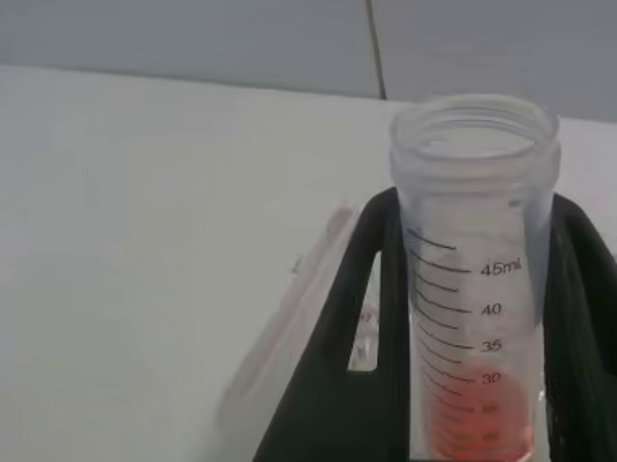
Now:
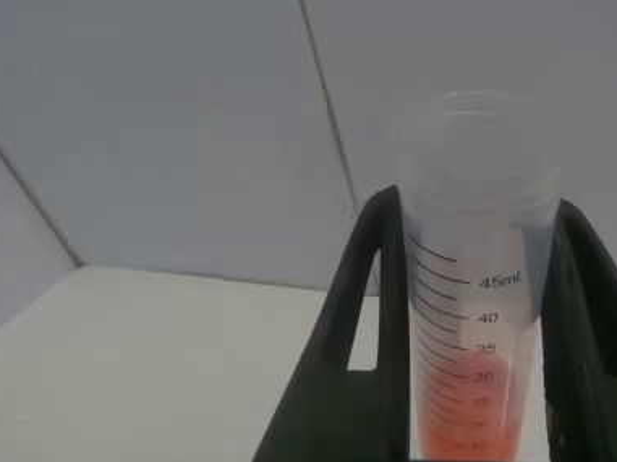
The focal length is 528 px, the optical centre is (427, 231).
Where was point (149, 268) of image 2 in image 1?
[101, 54]
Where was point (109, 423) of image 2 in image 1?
[29, 224]
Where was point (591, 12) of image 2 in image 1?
out of view
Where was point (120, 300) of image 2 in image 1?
[60, 89]
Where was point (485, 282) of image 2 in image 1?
moved
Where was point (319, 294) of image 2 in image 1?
[329, 89]
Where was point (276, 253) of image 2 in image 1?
[271, 24]
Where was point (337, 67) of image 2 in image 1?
out of view
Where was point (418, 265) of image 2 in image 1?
moved
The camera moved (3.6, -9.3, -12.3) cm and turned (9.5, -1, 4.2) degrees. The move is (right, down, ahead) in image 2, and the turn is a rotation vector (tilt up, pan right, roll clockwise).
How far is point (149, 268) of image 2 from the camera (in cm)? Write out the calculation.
Match in image 1: (101, 54)
Lens distortion: small
With the camera's turn undone = (101, 54) rotated by (-9.5, 1, -4.2) degrees = (117, 171)
Parallax in y = 171 − 268 = -97 px
Pixels from centre = 171 − 231 = -60 px
Depth = (focal length × move down − pixels from centre × move ahead) / parallax = (528 × (-9.3) − (-60) × (-12.3)) / (-97) = (-4910.4 − 738) / (-97) = -5648.4 / (-97) = 58.2 cm
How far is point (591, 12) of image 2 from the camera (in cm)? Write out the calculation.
Match in image 1: out of view, so can't triangulate
Estimated depth ≈ 29.8 cm
